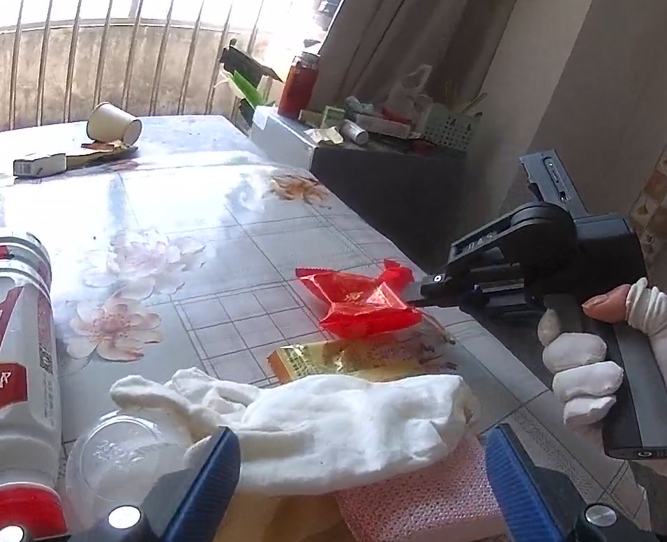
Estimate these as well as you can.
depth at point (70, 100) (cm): 172.8
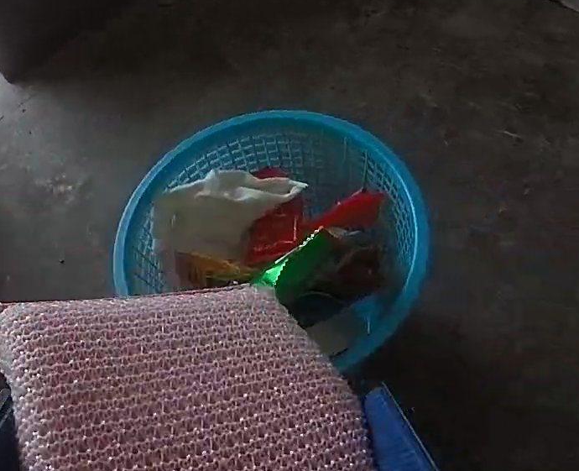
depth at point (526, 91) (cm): 73.6
